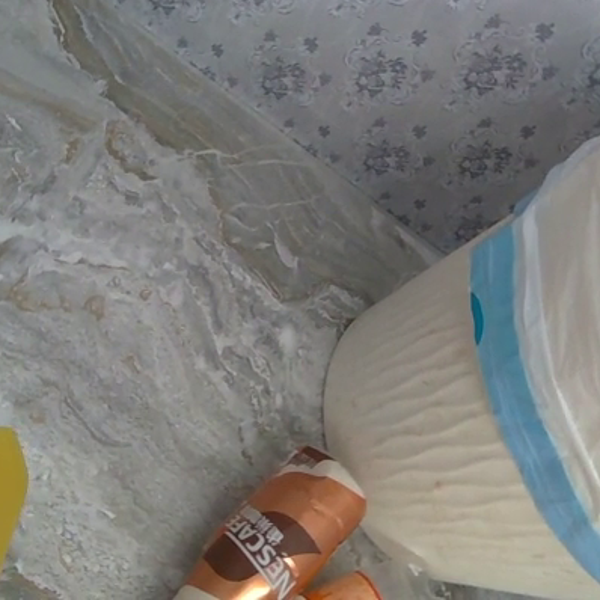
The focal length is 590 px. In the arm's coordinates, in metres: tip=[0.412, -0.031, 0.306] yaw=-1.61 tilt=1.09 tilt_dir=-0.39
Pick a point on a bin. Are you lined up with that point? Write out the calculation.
Bin: pixel (453, 433)
Going straight down, the gripper lands at: (13, 548)
Gap right in the picture ≈ 0.184 m
Gap up in the picture ≈ 0.055 m
Picture right, in the arm's axes = (cos(yaw), sin(yaw)) = (cos(-1.61), sin(-1.61)) = (-0.039, -0.999)
Picture up, in the arm's axes = (-sin(yaw), cos(yaw)) = (0.999, -0.039)
Move = gap right · picture right + gap up · picture up = 0.184 · (-0.039, -0.999) + 0.055 · (0.999, -0.039) = (0.048, -0.186) m
New position = tip + move = (0.412, -0.031) + (0.048, -0.186) = (0.460, -0.217) m
Length of the move = √(0.048² + (-0.186)²) = 0.192 m
Lined up (within 0.02 m)? 0.192 ≥ 0.02, so no
